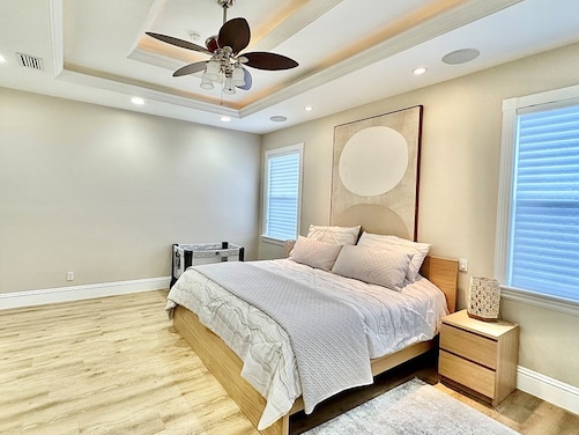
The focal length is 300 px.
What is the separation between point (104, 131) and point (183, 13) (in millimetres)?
2414

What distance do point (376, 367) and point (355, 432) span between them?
0.50 m

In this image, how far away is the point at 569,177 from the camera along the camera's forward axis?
8.17 feet

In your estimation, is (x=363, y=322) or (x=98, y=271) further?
(x=98, y=271)

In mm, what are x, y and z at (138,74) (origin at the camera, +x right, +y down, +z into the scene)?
(-1806, -1697, 3381)

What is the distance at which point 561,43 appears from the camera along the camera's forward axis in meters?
2.45

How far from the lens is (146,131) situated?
4.34 meters

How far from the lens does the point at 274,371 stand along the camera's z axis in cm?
184

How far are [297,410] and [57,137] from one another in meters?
4.18

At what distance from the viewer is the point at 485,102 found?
2.90 metres

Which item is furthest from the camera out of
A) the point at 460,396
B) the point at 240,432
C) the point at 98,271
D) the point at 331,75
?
the point at 98,271

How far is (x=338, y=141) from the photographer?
420 cm

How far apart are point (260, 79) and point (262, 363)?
3.07 m

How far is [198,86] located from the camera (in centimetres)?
375

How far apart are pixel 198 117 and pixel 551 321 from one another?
4.52 metres

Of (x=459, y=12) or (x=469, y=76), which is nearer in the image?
(x=459, y=12)

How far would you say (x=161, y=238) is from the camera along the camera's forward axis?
15.1 ft

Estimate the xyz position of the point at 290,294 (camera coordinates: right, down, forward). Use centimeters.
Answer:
(-1, 62, 253)

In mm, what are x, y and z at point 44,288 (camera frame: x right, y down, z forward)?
(-3201, 921, 3685)

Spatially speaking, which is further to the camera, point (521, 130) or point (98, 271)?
point (98, 271)

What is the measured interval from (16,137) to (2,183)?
59 cm

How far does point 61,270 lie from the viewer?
149 inches

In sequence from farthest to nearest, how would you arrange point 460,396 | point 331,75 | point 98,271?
1. point 98,271
2. point 331,75
3. point 460,396
